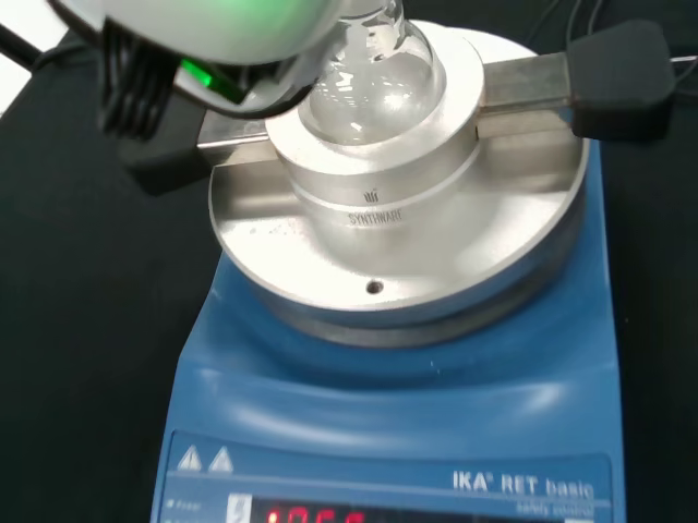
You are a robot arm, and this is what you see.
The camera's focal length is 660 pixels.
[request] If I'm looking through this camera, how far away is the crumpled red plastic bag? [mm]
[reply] not in the image
[request] At which pixel can you see the flask, and how far away, in mm?
[reply] (370, 65), 221 millimetres
[request] Find the real distance, not the image one, between the spot at (509, 100) and the spot at (552, 147). [mm]
[reply] 26 millimetres
[request] What's the depth of the spot at (5, 336) in this frame? [mm]
[reply] 360 millimetres
